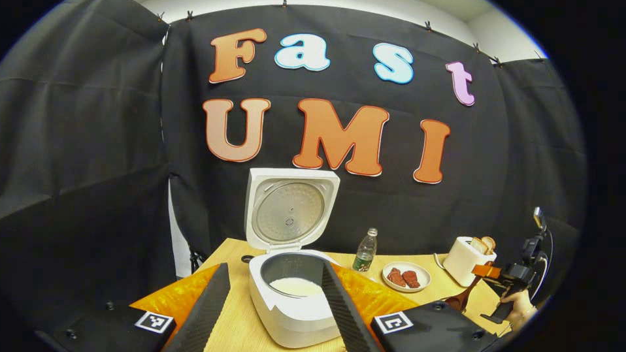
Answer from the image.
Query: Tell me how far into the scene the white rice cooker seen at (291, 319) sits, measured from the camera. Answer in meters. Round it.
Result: ~0.27 meters.
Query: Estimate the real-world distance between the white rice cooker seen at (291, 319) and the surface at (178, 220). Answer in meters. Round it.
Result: ~0.94 meters.
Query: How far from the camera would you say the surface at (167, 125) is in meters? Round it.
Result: ~0.84 meters.
